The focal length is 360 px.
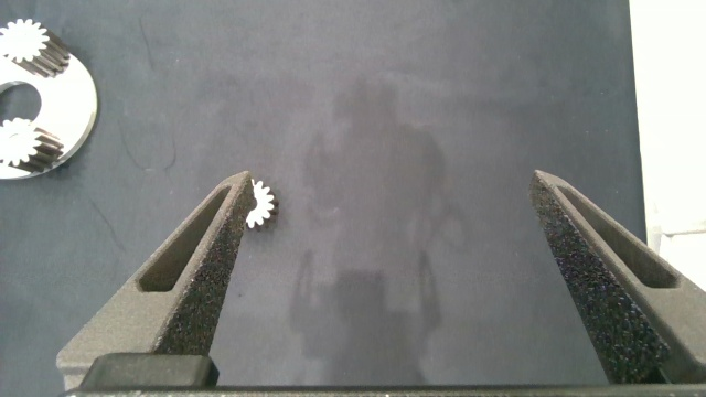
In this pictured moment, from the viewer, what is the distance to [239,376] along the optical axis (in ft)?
1.011

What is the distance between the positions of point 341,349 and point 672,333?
281 millimetres

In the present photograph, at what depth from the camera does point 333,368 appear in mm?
312

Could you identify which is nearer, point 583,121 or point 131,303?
point 131,303

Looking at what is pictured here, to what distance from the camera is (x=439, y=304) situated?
0.326m

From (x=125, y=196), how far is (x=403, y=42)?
0.311 meters

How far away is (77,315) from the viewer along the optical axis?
31.1cm

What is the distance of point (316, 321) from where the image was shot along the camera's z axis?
0.319 meters

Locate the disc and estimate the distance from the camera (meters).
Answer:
(72, 110), 0.337 meters

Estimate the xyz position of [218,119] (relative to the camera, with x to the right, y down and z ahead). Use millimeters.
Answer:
(-136, -77, 348)

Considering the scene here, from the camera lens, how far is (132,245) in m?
0.324

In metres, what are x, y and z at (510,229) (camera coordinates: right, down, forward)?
(0.145, 0.029, 0.340)

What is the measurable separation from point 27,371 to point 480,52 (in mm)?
509

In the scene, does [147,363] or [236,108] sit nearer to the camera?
[147,363]

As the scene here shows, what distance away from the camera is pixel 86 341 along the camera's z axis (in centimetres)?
6.6

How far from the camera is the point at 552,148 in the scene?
0.356 m

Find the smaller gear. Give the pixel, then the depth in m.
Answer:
[261,204], 0.311 m

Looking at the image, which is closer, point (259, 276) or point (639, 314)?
point (639, 314)

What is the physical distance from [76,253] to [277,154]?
20.1cm
